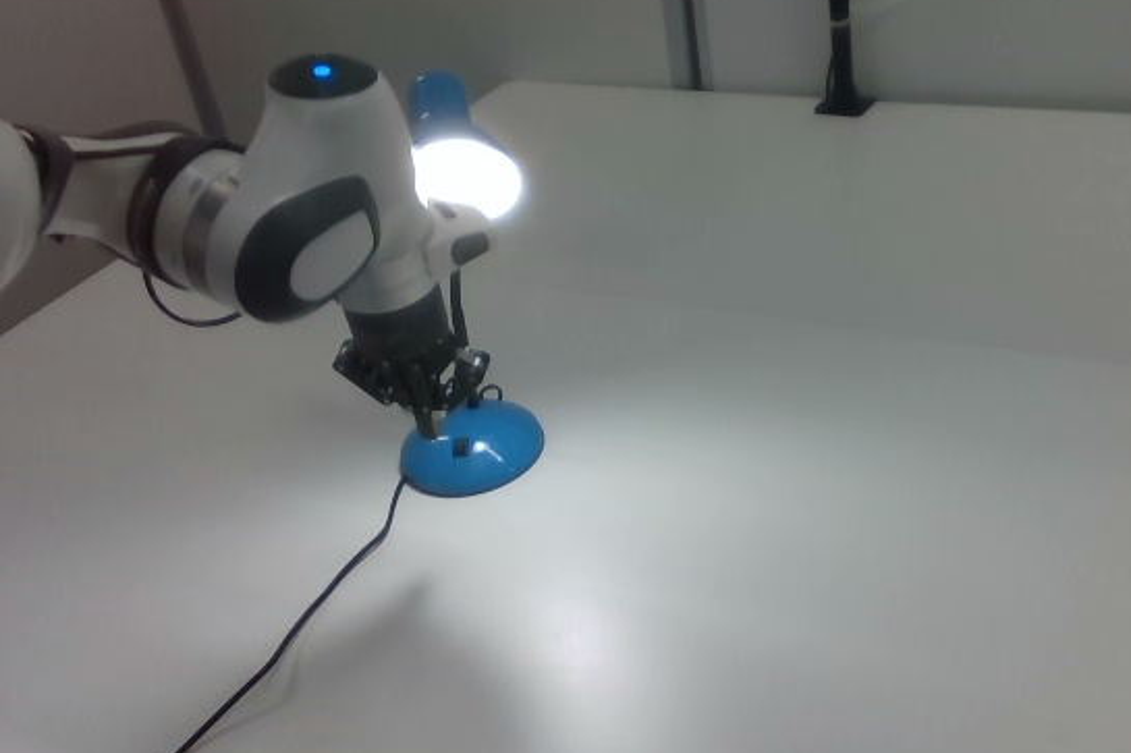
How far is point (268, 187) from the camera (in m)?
0.79
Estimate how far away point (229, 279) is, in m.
0.79
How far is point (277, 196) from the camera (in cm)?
78.9
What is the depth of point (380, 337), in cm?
95.0
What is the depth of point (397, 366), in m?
1.01
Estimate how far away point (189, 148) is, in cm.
83.1
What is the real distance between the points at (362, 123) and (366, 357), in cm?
25.0
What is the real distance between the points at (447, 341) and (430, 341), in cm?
2.3
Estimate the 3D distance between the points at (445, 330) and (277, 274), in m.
0.21
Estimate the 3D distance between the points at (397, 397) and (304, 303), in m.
0.24
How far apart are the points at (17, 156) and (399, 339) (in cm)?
36.3
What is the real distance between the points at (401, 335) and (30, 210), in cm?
35.0
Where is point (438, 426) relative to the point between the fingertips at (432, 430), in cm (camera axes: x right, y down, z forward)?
0.8, -0.4, -1.7
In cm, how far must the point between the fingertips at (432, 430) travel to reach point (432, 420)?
2.5
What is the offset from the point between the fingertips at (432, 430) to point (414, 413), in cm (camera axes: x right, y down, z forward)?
-1.1, -1.5, -2.3
